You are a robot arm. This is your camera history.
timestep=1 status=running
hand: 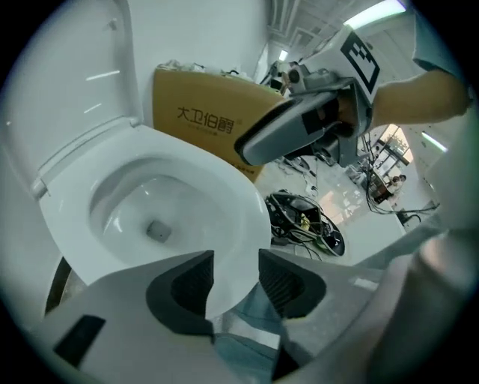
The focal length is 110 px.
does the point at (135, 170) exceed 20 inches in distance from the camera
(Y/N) N
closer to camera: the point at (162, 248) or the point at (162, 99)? Going with the point at (162, 248).
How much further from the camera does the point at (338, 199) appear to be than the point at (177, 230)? I'd say 39.1 inches.
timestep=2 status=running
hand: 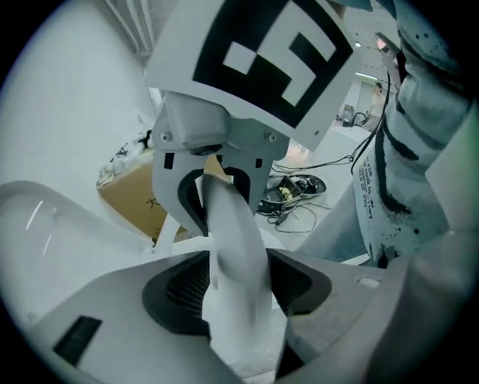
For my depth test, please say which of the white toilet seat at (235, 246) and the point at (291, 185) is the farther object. It would be the point at (291, 185).
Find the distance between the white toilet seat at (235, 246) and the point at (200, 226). They're about 2.6 inches apart.
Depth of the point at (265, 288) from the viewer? Looks like 2.7 inches.
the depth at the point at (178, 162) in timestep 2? 3.8 inches from the camera.
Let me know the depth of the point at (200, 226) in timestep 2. Close to 5.3 inches.
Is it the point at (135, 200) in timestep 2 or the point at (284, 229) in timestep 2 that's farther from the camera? The more distant is the point at (284, 229) in timestep 2.
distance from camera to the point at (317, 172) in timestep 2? That's 50.4 inches.
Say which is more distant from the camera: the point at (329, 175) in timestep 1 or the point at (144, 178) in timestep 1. It would be the point at (329, 175) in timestep 1.
